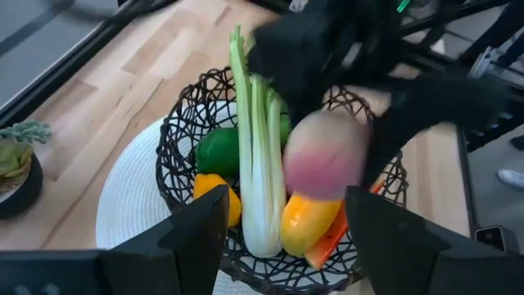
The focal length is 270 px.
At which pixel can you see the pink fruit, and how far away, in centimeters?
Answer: <325, 153>, 16.3 centimetres
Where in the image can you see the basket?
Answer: <177, 130>
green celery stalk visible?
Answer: yes
